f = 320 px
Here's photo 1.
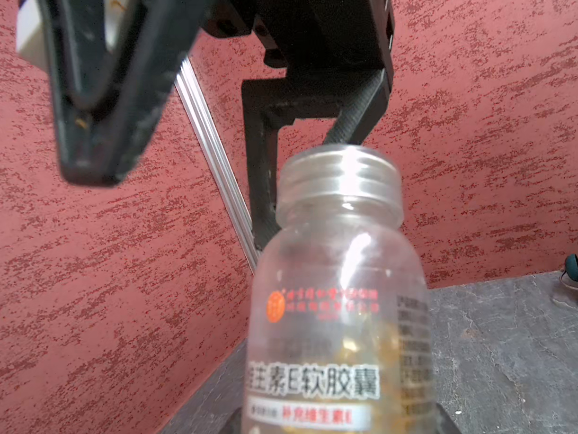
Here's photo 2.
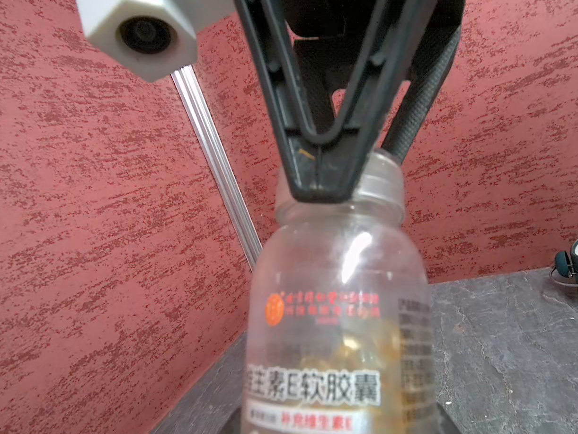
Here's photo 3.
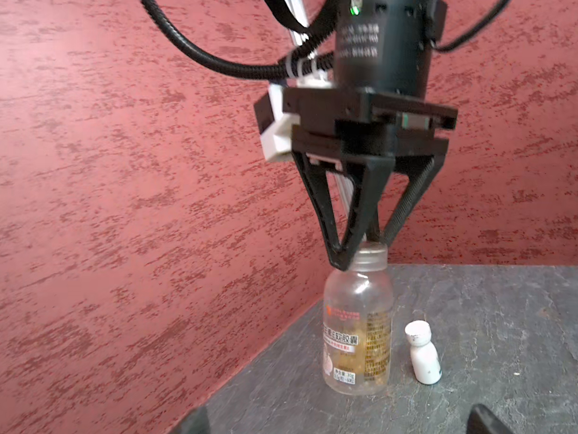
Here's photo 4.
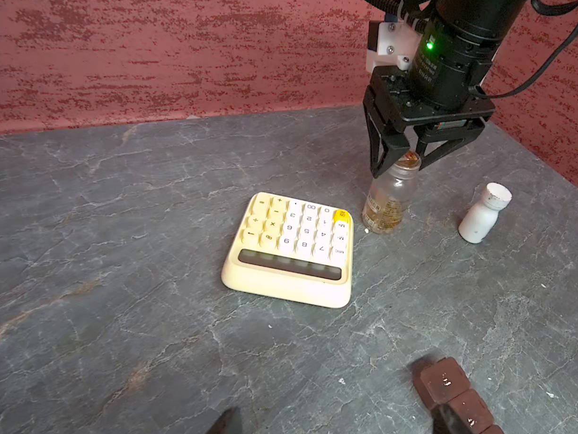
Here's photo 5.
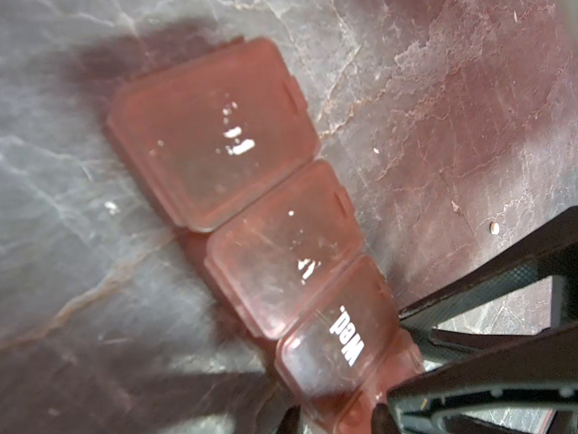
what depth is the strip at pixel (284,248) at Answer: Roughly 7.7 centimetres.
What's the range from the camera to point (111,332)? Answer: Roughly 8.0 centimetres.
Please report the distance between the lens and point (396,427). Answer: Roughly 7.6 centimetres.
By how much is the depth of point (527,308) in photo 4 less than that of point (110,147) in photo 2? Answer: 26.2 centimetres.
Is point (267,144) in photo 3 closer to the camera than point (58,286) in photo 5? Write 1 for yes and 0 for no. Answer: 0
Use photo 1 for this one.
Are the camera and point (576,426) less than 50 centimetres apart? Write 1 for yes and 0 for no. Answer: 1
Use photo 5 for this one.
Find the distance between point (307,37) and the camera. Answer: Roughly 11.2 centimetres.
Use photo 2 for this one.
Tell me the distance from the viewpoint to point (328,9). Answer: Roughly 12.3 centimetres.
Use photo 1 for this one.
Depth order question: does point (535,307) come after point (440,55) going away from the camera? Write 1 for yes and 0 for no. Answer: 0
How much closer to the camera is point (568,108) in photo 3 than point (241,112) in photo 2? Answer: 25.8 centimetres.
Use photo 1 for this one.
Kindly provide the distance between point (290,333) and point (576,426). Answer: Roughly 33.8 centimetres.
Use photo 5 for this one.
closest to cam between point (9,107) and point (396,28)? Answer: Point (9,107).
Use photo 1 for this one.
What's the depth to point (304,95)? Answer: Roughly 14.1 centimetres.
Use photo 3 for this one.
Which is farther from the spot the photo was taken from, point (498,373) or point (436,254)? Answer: Point (436,254).
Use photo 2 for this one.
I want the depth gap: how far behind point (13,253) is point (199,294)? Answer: Roughly 21.3 centimetres.
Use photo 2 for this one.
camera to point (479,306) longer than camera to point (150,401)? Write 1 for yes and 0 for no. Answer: 0
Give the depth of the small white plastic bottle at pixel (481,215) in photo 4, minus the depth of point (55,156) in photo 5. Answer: 29.4 centimetres.
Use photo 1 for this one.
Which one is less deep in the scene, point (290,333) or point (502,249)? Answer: Point (290,333).
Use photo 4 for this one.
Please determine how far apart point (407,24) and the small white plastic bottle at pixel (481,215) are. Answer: Roughly 22.4 centimetres.
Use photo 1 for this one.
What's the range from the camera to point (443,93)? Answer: Roughly 52.6 centimetres.
